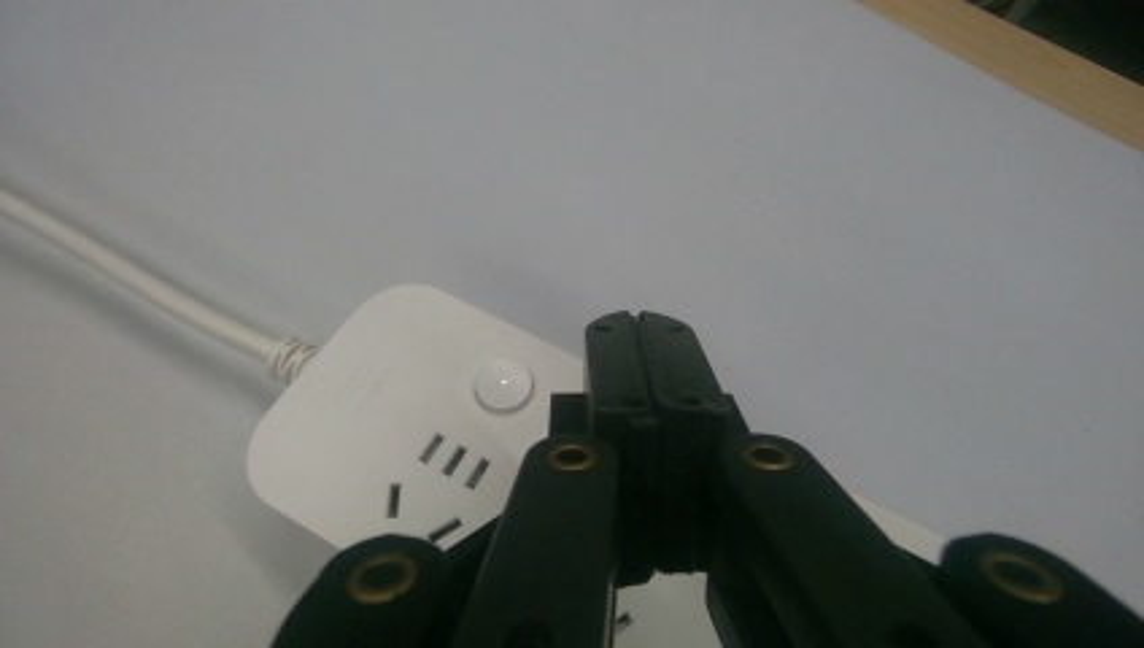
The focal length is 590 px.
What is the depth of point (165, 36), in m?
0.250
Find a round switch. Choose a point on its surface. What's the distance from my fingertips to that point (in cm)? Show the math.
Where the fingertips would meet: at (617, 368), depth ≈ 11.2 cm
Round switch: at (503, 384), depth ≈ 14.5 cm
Ahead = object depth - fingertip depth = 14.5 - 11.2 = 3.3 cm
Right of the fingertips ≈ -2.5 cm
Down from the fingertips ≈ 0.6 cm
Distance = sqrt(ahead^2 + right^2 + down^2) = sqrt(3.3^2 + (-2.5)^2 + 0.6^2) = 4.2 cm
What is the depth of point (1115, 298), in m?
0.217
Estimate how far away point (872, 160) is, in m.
0.244
